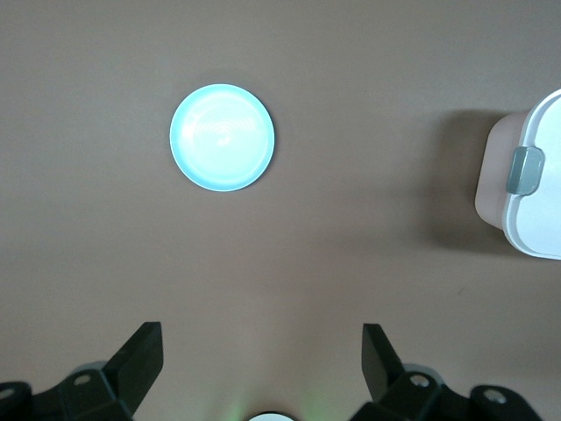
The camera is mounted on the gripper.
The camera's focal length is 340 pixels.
depth check: the spot at (210, 393) beyond the spot at (432, 124)? Format: JSON
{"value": true}

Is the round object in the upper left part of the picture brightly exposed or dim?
Brightly exposed

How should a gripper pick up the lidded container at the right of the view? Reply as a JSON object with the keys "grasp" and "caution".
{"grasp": "hold the body by opposite sides", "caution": "avoid pulling on the lid or its clip"}

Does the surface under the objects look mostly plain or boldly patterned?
Mostly plain

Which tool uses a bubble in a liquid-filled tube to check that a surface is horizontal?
A spirit level

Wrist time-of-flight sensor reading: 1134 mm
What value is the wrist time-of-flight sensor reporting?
The wrist time-of-flight sensor is reporting 1134 mm.

